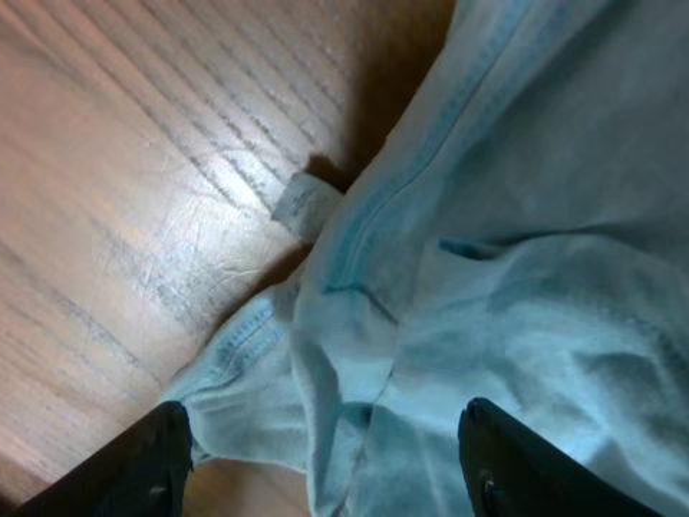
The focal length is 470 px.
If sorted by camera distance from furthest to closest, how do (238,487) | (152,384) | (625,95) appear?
1. (238,487)
2. (152,384)
3. (625,95)

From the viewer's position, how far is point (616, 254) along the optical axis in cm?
13.0

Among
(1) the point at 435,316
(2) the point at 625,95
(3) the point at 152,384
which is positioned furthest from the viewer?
(3) the point at 152,384

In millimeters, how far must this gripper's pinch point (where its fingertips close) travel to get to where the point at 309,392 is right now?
50

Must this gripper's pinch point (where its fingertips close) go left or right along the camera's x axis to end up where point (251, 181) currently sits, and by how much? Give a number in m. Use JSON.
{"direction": "left", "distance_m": 0.022}

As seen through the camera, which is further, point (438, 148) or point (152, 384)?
point (152, 384)

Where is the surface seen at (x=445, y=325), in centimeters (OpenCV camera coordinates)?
(3.0, 2.0, 14.1)

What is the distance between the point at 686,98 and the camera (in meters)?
0.12

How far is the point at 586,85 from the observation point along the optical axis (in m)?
0.12

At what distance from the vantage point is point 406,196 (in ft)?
0.42

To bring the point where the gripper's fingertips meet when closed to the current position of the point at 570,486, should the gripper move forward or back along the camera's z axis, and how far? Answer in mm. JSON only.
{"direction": "back", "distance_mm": 34}

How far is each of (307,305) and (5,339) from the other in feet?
0.40

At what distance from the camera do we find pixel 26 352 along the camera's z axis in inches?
6.69

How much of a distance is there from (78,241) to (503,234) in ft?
0.43

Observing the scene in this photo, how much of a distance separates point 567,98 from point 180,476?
12.4 cm

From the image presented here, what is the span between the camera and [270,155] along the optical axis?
13.2 cm

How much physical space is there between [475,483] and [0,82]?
0.16m

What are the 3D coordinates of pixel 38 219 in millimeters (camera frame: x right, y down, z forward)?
(-99, -13, 146)

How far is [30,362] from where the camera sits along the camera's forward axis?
17.2 centimetres

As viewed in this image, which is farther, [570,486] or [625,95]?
[625,95]

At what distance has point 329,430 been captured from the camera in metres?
0.16

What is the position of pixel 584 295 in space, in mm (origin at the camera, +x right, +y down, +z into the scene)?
(66, 10, 131)

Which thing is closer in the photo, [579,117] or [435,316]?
[579,117]

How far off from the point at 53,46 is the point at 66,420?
141 millimetres

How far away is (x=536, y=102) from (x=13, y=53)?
142 mm

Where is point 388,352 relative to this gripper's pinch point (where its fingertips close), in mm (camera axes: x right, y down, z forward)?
(18, -5, 50)

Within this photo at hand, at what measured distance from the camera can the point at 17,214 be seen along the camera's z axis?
5.74 inches
